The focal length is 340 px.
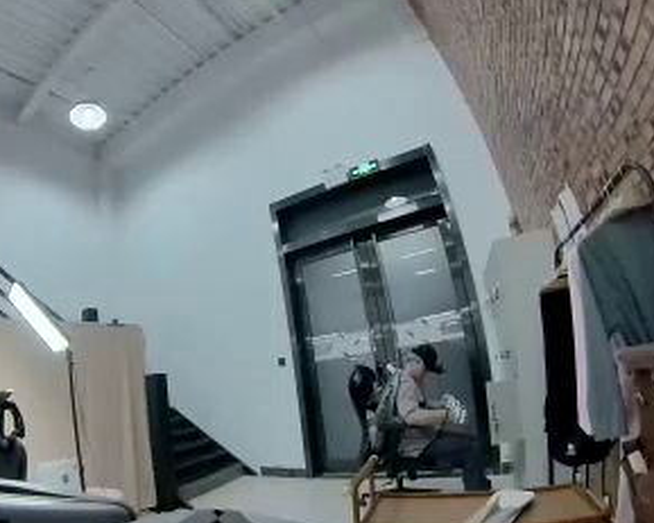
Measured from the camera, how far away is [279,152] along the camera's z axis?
4.435 meters

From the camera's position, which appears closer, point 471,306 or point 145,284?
point 471,306

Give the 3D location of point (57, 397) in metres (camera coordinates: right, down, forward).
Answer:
(-2.129, 1.023, 2.014)

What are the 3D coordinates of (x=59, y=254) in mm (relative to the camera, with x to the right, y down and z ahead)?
(-3705, -280, 3941)

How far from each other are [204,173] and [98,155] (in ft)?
7.810

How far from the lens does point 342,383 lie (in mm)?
3729

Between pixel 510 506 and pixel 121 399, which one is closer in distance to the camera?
pixel 510 506

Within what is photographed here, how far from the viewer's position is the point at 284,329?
3.887m

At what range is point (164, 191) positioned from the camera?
4940 mm

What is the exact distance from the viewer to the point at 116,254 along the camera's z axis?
193.79 inches

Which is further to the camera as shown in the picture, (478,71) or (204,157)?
(204,157)

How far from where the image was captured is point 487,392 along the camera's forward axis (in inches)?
87.13

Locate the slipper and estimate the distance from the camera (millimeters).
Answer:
[503,508], 766 millimeters

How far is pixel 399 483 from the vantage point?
2.402 m

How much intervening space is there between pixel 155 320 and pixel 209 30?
4285 mm

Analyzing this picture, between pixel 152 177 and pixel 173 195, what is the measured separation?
25.36 inches

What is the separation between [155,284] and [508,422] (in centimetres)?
457.6

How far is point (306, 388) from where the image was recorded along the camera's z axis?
372.2 centimetres
